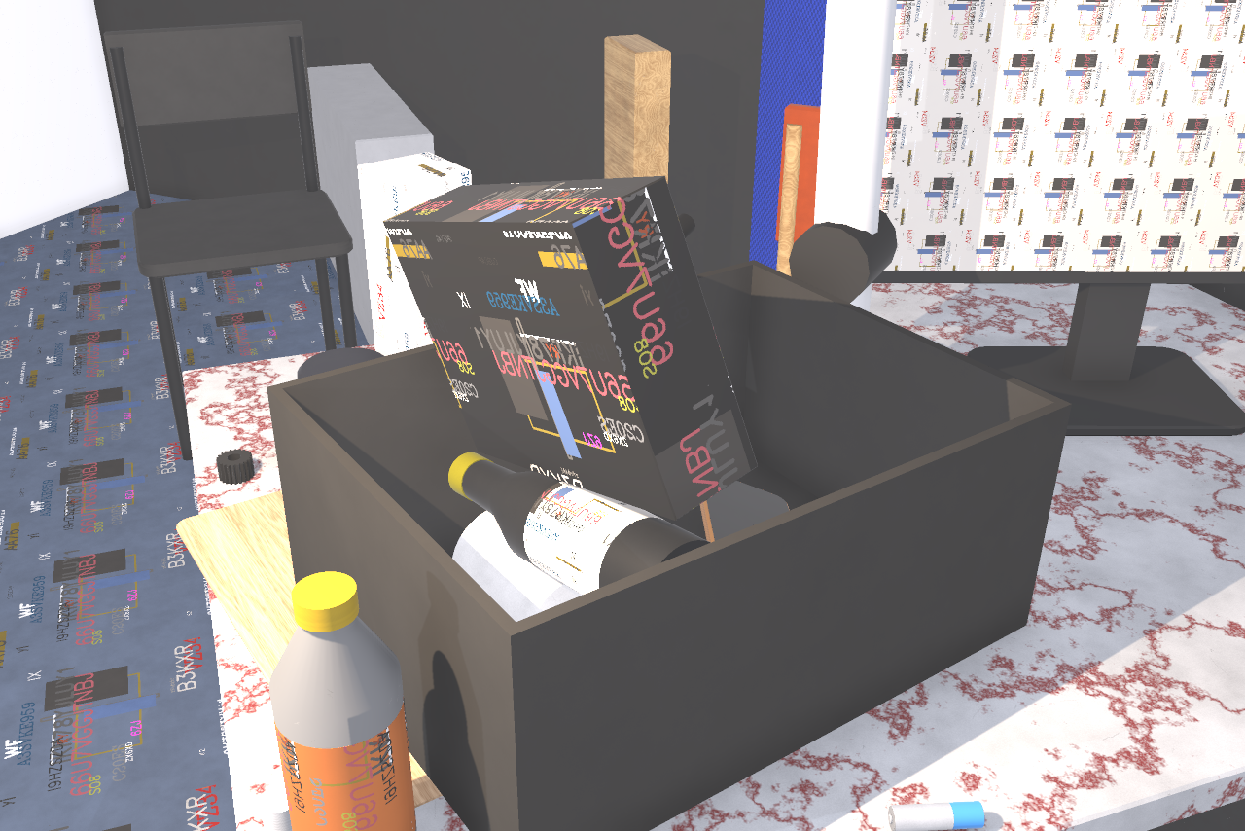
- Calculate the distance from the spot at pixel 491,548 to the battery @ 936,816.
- 31.4 centimeters
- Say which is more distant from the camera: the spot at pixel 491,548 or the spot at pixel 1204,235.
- the spot at pixel 1204,235
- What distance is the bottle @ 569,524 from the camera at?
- 69.3 centimeters
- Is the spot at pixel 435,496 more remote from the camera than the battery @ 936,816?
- yes
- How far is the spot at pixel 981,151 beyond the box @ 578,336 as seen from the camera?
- 41.1 centimeters
